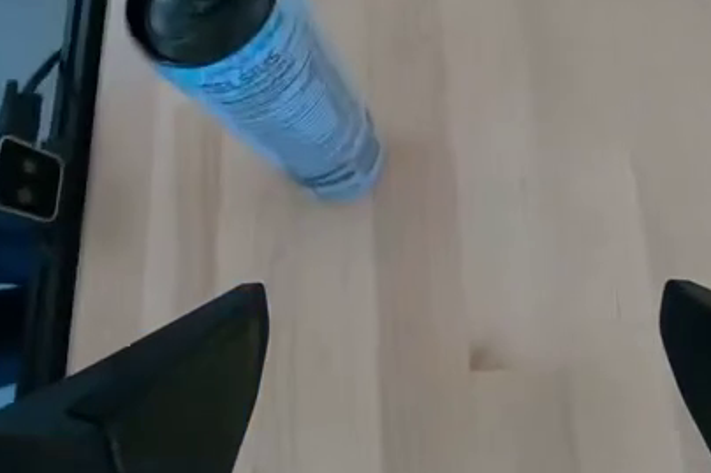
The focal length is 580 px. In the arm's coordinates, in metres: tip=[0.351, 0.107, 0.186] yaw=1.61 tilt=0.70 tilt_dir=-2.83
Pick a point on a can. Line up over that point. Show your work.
Can: pixel (257, 64)
Going straight down, the gripper lands at: (516, 366)
Error right in the picture ≈ -0.071 m
Error up in the picture ≈ 0.087 m
Picture right, in the arm's axes = (cos(yaw), sin(yaw)) = (cos(1.61), sin(1.61)) = (-0.039, 0.999)
Picture up, in the arm's axes = (-sin(yaw), cos(yaw)) = (-0.999, -0.039)
Move = error right * picture right + error up * picture up = -0.071 * (-0.039, 0.999) + 0.087 * (-0.999, -0.039) = (-0.084, -0.074) m
New position = tip + move = (0.351, 0.107) + (-0.084, -0.074) = (0.267, 0.033) m
Length of the move = sqrt((-0.084)^2 + (-0.074)^2) = 0.112 m
Already lined up (within 0.02 m)? 0.112 >= 0.02, so no
